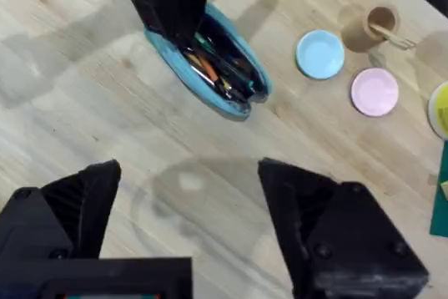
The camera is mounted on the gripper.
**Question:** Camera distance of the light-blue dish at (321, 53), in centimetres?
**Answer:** I'd estimate 50.1 centimetres.

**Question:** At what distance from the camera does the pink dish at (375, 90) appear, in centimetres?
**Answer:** Somewhere near 50.6 centimetres.

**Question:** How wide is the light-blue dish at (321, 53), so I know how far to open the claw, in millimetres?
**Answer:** Around 81 millimetres, I'd say.

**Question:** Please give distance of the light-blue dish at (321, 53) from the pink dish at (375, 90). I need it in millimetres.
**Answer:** They're about 109 millimetres apart.

